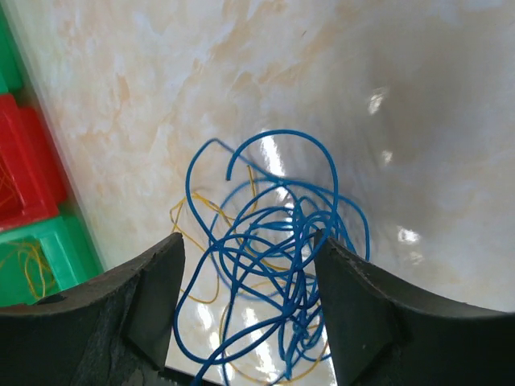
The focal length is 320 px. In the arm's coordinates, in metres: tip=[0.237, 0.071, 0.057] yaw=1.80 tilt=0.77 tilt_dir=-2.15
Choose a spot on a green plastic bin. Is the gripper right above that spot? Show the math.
Green plastic bin: pixel (72, 260)
Going straight down, the gripper lands at: (295, 207)
Gap right in the picture ≈ -0.236 m
Gap up in the picture ≈ -0.106 m
Picture right, in the arm's axes = (cos(yaw), sin(yaw)) = (cos(1.80), sin(1.80)) = (-0.227, 0.974)
Picture up, in the arm's axes = (-sin(yaw), cos(yaw)) = (-0.974, -0.227)
Move = gap right × picture right + gap up × picture up = -0.236 × (-0.227, 0.974) + (-0.106) × (-0.974, -0.227) = (0.157, -0.206) m
Target = tip + move = (0.237, 0.071) + (0.157, -0.206) = (0.394, -0.135) m
Length of the move = √(0.157² + (-0.206)²) = 0.259 m
Lined up (within 0.02 m)? 0.259 ≥ 0.02, so no
